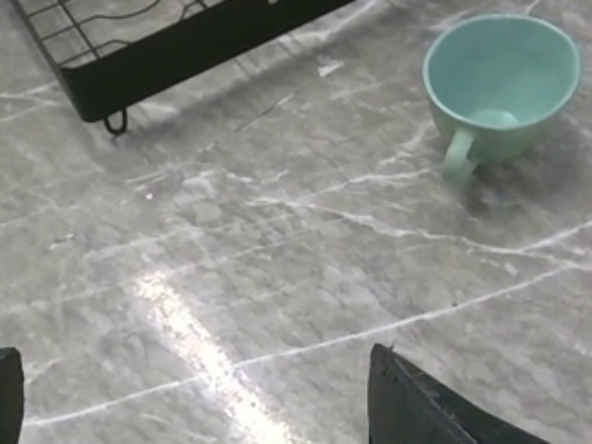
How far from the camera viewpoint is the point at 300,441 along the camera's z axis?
1.218 ft

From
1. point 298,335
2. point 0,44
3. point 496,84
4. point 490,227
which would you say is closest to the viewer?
point 298,335

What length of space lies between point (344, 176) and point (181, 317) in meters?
0.142

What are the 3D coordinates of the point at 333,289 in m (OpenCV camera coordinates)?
(0.021, 0.040, 0.425)

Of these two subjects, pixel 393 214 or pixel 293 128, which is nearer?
pixel 393 214

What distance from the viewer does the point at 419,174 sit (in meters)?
0.473

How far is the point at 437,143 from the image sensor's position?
0.487 m

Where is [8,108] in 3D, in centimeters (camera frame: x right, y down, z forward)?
(-22.3, -8.8, 54.3)

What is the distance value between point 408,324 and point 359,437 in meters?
0.072

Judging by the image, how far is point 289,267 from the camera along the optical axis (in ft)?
1.432

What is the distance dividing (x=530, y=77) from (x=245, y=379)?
25.5cm

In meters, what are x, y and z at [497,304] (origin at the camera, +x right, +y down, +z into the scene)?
(0.112, 0.047, 0.413)

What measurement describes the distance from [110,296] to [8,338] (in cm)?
6.8

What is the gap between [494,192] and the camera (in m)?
0.459

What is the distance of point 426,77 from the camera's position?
0.436 meters

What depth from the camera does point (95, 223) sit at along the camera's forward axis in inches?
18.45

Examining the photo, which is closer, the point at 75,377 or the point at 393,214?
the point at 75,377

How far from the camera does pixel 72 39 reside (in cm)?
58.0

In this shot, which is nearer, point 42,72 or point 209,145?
point 209,145

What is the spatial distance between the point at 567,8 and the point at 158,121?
30.8 centimetres

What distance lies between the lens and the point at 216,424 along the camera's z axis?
379 mm

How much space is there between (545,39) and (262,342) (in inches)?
9.73

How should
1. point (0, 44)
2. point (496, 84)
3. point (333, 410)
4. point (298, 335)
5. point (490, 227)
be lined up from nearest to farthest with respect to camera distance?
1. point (333, 410)
2. point (298, 335)
3. point (490, 227)
4. point (496, 84)
5. point (0, 44)
